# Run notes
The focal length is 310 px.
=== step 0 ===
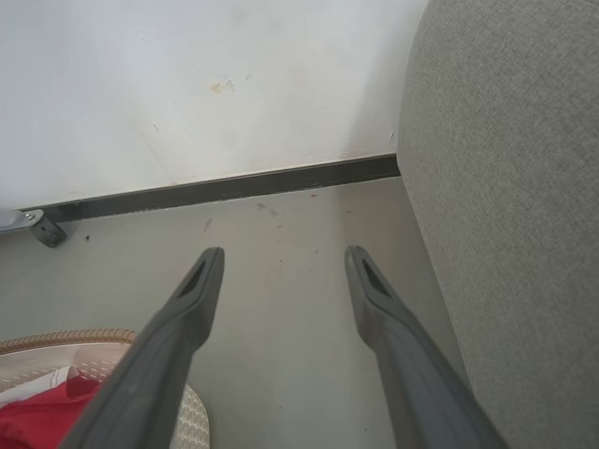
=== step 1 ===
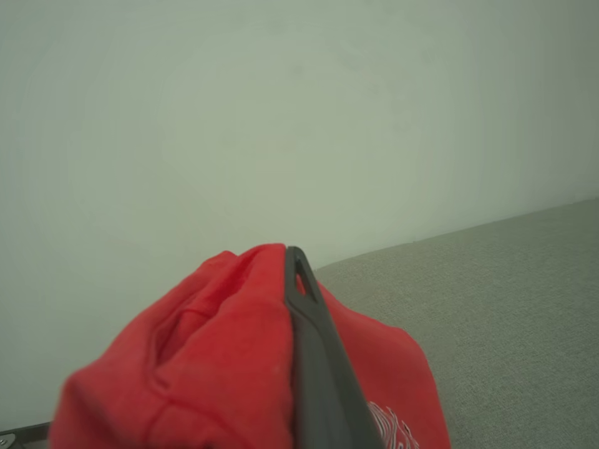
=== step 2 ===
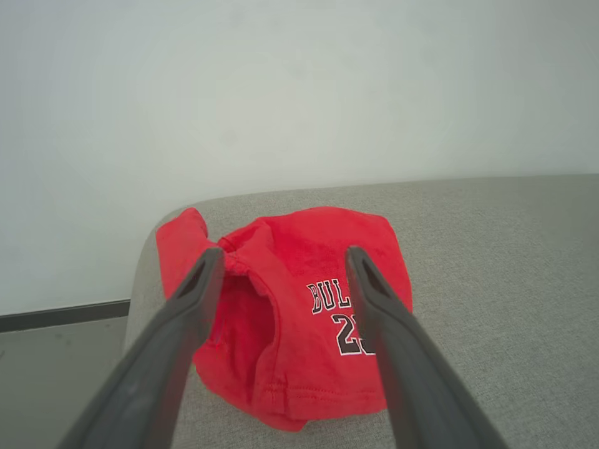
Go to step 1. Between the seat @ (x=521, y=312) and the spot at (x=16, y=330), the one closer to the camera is the seat @ (x=521, y=312).
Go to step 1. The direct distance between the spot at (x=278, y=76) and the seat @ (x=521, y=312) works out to 458 mm.
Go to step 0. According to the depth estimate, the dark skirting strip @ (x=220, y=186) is 586 mm from the camera.
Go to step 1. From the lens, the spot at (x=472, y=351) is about 286 mm away.
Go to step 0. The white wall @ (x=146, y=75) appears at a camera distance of 436 mm.
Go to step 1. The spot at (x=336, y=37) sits 488 mm from the camera.
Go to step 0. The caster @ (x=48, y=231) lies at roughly 605 mm from the camera.
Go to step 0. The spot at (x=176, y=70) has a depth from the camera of 430 mm.
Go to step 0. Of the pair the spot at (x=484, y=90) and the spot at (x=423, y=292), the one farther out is the spot at (x=423, y=292).
